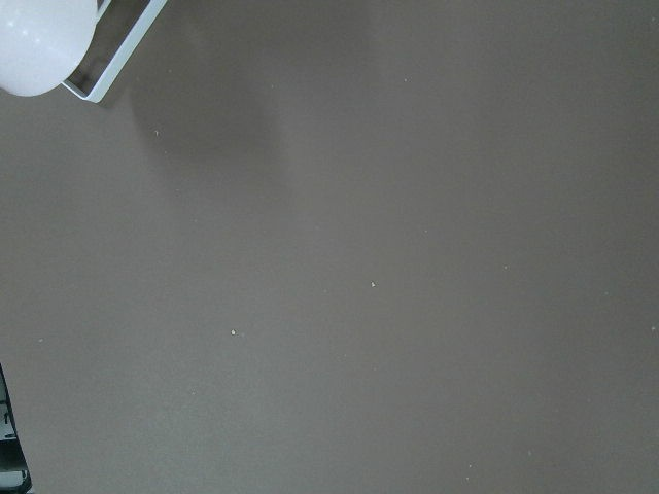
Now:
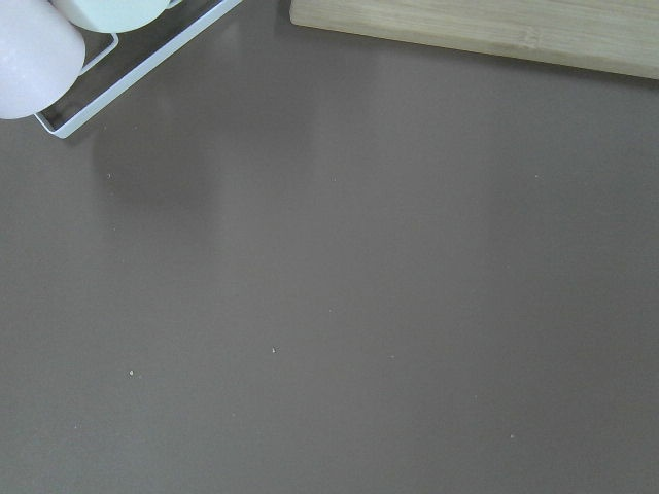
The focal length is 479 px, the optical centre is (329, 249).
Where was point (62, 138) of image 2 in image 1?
[96, 102]
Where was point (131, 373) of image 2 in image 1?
[233, 332]
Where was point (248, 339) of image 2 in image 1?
[344, 277]
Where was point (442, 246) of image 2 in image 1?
[545, 132]
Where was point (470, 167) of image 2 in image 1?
[567, 26]
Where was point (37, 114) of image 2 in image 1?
[64, 82]
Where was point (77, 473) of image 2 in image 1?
[206, 434]
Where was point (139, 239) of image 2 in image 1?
[206, 195]
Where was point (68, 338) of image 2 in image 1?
[162, 309]
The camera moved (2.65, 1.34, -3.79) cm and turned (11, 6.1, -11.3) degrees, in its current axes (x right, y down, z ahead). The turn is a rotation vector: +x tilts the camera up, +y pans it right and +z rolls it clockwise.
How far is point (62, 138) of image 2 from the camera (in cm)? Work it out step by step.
Same point in image 1: (96, 102)
Lens distortion: small
Corrected for the turn = (96, 102) rotated by (-11, -6.1, 11.3) degrees = (68, 145)
Shift in y = 145 - 138 = 7 px, too small to triangulate
Estimated depth ≈ 37.1 cm
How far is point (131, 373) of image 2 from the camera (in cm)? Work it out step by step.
Same point in image 1: (233, 332)
Lens distortion: small
Corrected for the turn = (233, 332) rotated by (-11, -6.1, 11.3) degrees = (147, 407)
Shift in y = 407 - 373 = 34 px
Pixels from centre = 407 - 249 = 158 px
Depth = (focal length × move down - pixels from centre × move ahead) / shift = (479 × 1.34 - 158 × (-3.79)) / 34 = (641.86 - (-598.82)) / 34 = 1240.68 / 34 = 36.5 cm
